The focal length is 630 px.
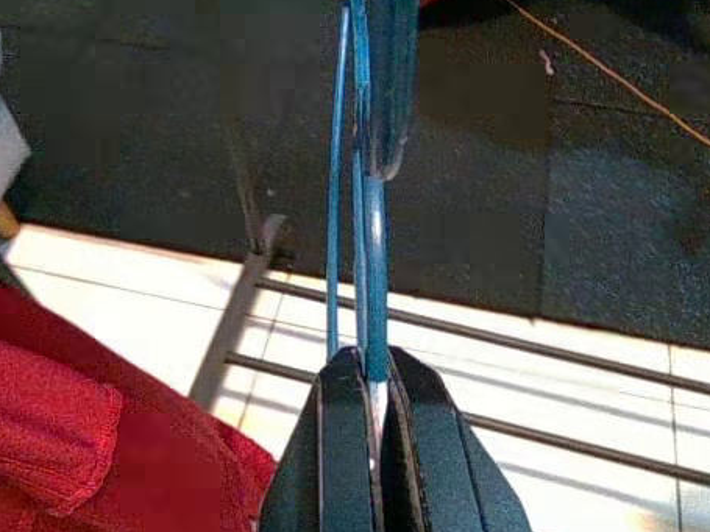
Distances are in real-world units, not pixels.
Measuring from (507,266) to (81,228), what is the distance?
64.7cm

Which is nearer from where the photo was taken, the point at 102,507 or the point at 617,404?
the point at 102,507

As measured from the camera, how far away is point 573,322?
0.906 metres

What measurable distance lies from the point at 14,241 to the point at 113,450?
2.487 ft

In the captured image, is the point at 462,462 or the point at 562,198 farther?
the point at 562,198

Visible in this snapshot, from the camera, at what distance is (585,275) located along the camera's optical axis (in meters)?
0.949

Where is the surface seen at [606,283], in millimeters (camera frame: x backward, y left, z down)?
(-942, -363, 25)

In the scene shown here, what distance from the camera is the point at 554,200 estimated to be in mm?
1026

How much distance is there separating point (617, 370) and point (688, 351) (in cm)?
18.5

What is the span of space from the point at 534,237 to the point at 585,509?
1.304 ft

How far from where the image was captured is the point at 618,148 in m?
1.095

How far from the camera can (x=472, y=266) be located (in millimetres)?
950

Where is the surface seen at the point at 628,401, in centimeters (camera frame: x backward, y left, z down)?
(-84.7, -35.7, 17.8)

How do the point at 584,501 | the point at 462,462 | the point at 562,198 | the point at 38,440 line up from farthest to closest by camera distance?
the point at 562,198, the point at 584,501, the point at 38,440, the point at 462,462

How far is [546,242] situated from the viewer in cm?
98.0

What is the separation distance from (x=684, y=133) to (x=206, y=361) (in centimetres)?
90.3

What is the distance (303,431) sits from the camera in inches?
3.26

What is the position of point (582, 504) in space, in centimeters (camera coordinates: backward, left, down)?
(-76.9, -27.2, 28.7)

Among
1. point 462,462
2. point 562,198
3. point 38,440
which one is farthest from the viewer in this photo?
point 562,198

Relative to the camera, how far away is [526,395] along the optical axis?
841 mm

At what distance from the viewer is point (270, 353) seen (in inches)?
33.53

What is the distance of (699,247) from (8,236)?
104.8 centimetres

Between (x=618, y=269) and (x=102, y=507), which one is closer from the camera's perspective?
(x=102, y=507)
